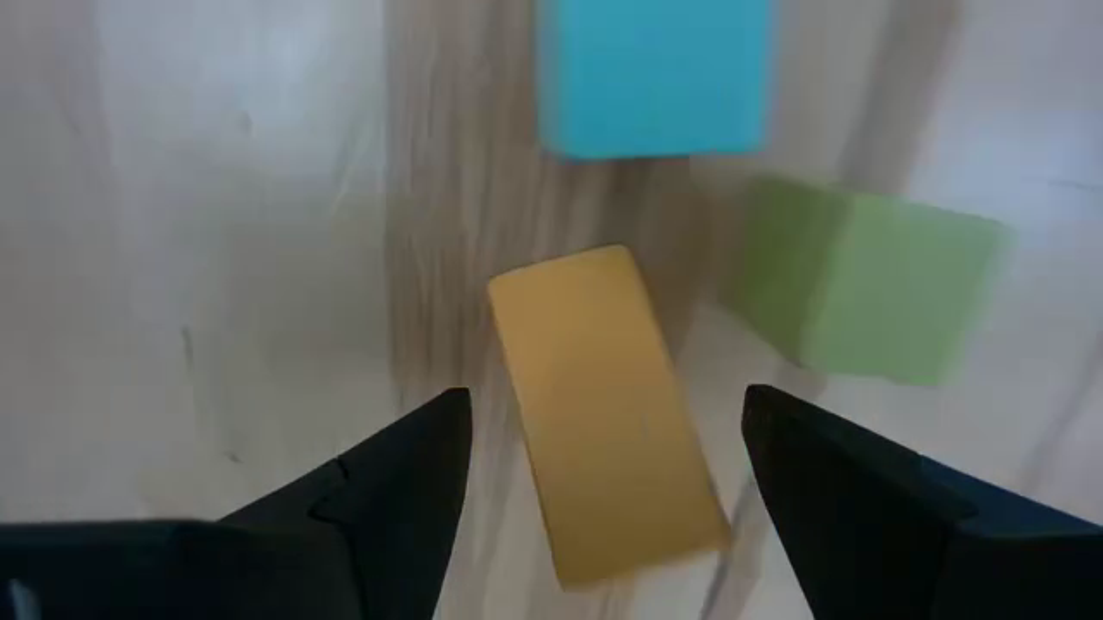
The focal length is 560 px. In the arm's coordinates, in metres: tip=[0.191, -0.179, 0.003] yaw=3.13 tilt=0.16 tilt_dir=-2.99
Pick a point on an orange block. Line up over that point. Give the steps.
Orange block: pixel (604, 414)
Going straight down, the gripper lands at: (608, 413)
Gap right in the picture ≈ -0.005 m
Gap up in the picture ≈ 0.008 m
Picture right, in the arm's axes = (cos(yaw), sin(yaw)) = (cos(3.13), sin(3.13)) = (-1.000, 0.012)
Picture up, in the arm's axes = (-sin(yaw), cos(yaw)) = (-0.012, -1.000)
Move = gap right * picture right + gap up * picture up = -0.005 * (-1.000, 0.012) + 0.008 * (-0.012, -1.000) = (0.005, -0.008) m
New position = tip + move = (0.191, -0.179) + (0.005, -0.008) = (0.196, -0.187) m
Distance to move = sqrt(0.005^2 + (-0.008)^2) = 0.009 m
Lined up before moving (within 0.02 m)? 0.009 < 0.02, so yes
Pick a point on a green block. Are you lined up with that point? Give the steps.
Green block: pixel (862, 285)
Going straight down, the gripper lands at: (608, 413)
Gap right in the picture ≈ 0.037 m
Gap up in the picture ≈ 0.028 m
Picture right, in the arm's axes = (cos(yaw), sin(yaw)) = (cos(3.13), sin(3.13)) = (-1.000, 0.012)
Picture up, in the arm's axes = (-sin(yaw), cos(yaw)) = (-0.012, -1.000)
Move = gap right * picture right + gap up * picture up = 0.037 * (-1.000, 0.012) + 0.028 * (-0.012, -1.000) = (-0.037, -0.028) m
New position = tip + move = (0.191, -0.179) + (-0.037, -0.028) = (0.154, -0.207) m
Distance to move = sqrt((-0.037)^2 + (-0.028)^2) = 0.046 m
Lined up (within 0.02 m)? 0.046 >= 0.02, so no
